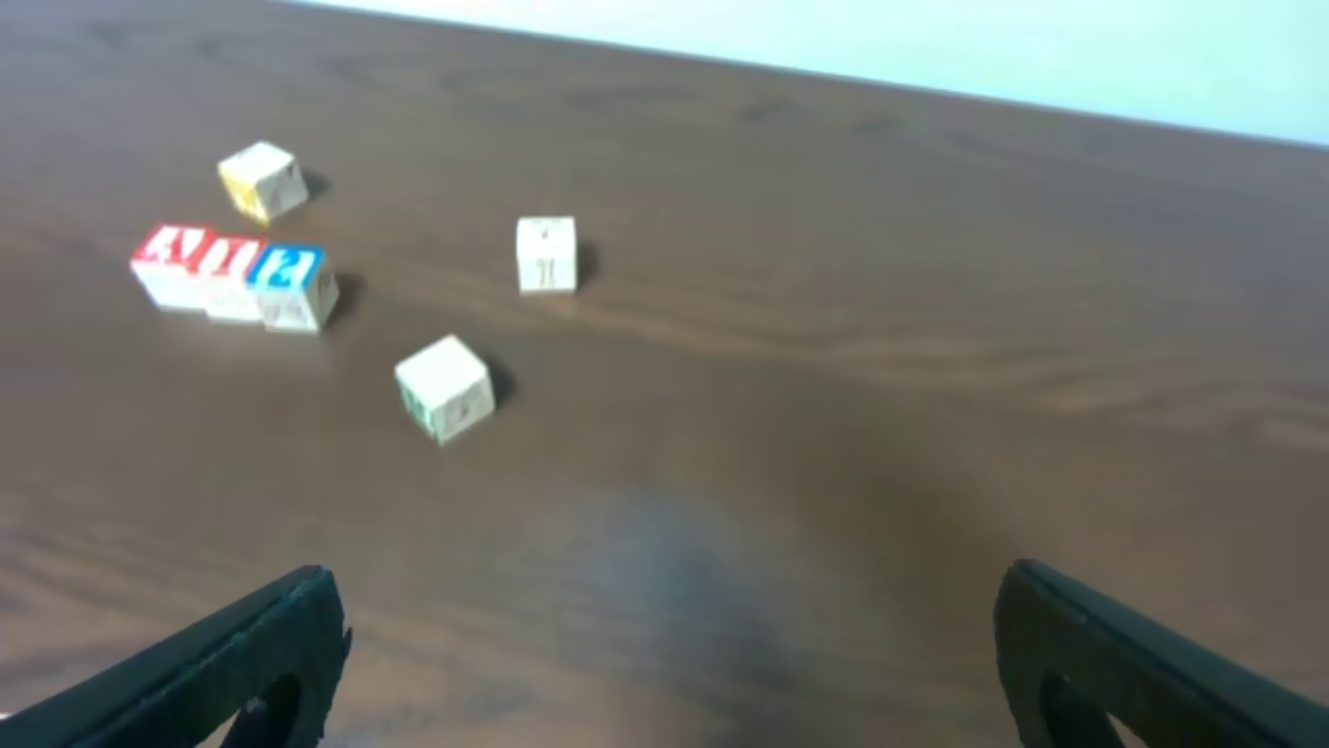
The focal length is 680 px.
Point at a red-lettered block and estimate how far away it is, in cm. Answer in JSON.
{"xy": [158, 262], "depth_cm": 32.2}
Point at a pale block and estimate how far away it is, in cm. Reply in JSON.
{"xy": [547, 235], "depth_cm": 35.7}
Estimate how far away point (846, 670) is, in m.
0.251
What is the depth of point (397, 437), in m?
0.304
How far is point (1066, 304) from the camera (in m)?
0.398
